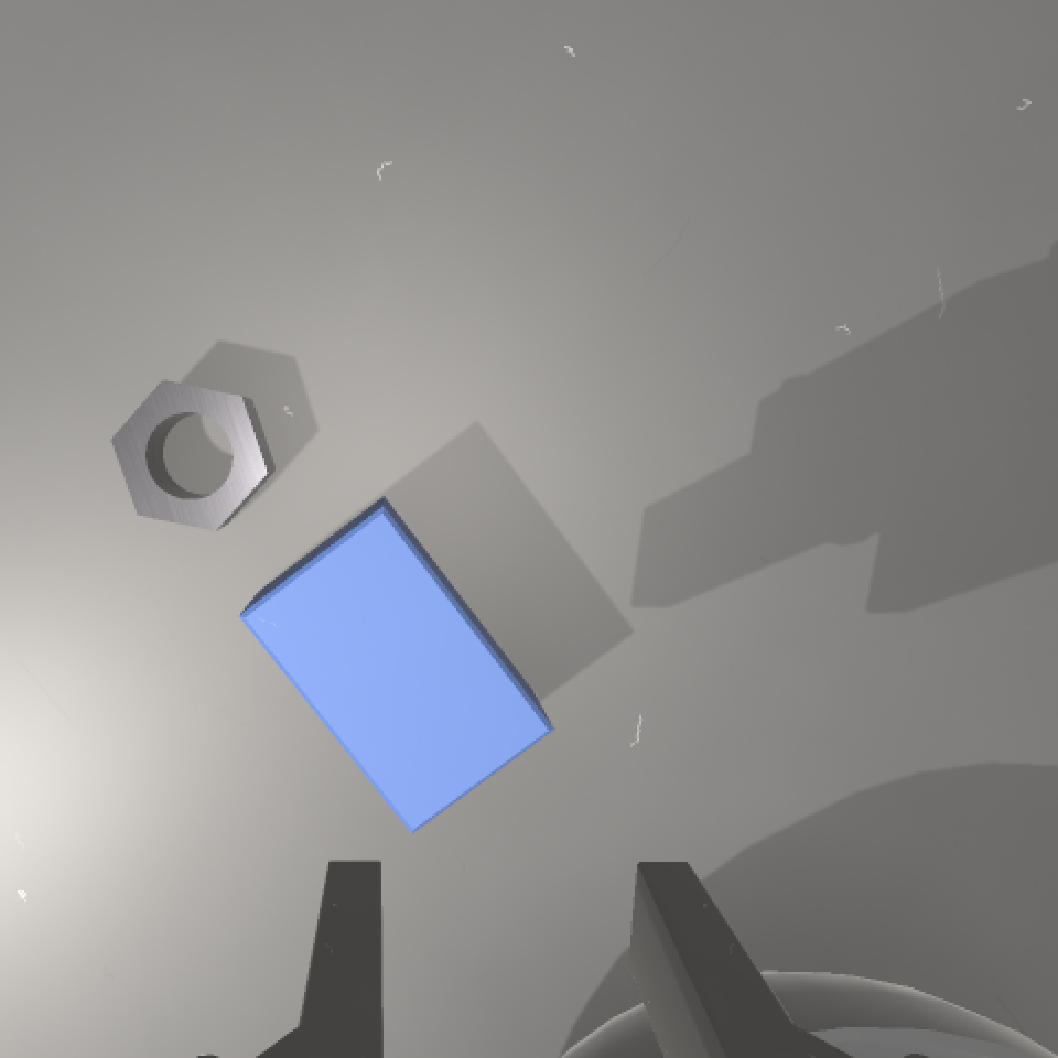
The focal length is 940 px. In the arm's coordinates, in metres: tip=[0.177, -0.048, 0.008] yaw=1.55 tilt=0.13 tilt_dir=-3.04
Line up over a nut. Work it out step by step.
Nut: at (150, 466)
Going straight down, the gripper lands at: (474, 783)
Gap right in the image: about -0.076 m
Gap up in the image: about 0.068 m
Image right, in the arm's axes = (cos(yaw), sin(yaw)) = (cos(1.55), sin(1.55)) = (0.021, 1.000)
Image up, in the arm's axes = (-sin(yaw), cos(yaw)) = (-1.000, 0.021)
Move = gap right * image right + gap up * image up = -0.076 * (0.021, 1.000) + 0.068 * (-1.000, 0.021) = (-0.070, -0.075) m
New position = tip + move = (0.177, -0.048) + (-0.070, -0.075) = (0.107, -0.123) m
Length of the move = sqrt((-0.070)^2 + (-0.075)^2) = 0.103 m
Lined up to begin with (within 0.02 m)? 0.103 >= 0.02, so no
